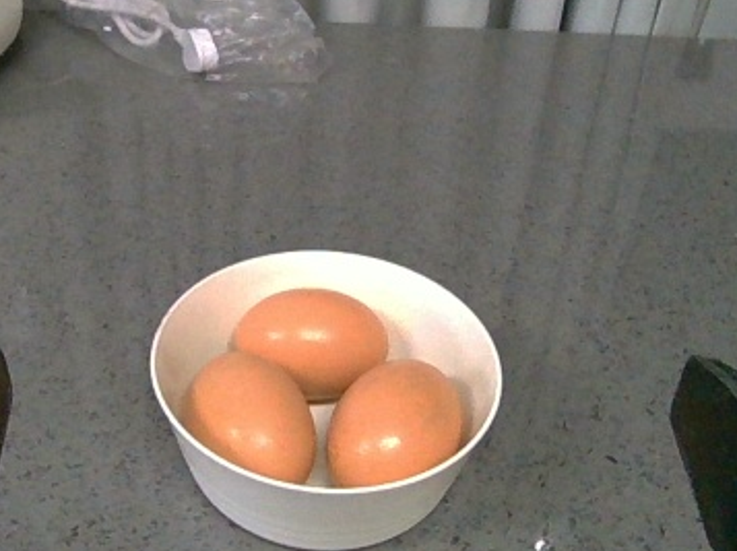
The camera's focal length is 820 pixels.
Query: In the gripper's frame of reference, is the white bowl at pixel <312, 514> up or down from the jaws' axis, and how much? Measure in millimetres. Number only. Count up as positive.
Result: -140
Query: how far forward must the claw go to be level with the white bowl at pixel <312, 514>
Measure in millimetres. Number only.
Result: 92
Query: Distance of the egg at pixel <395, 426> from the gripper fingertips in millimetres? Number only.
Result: 164
